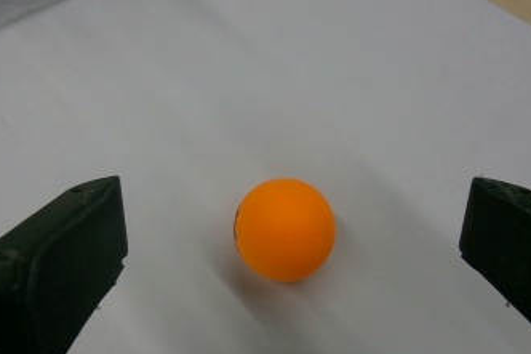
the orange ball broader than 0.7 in yep
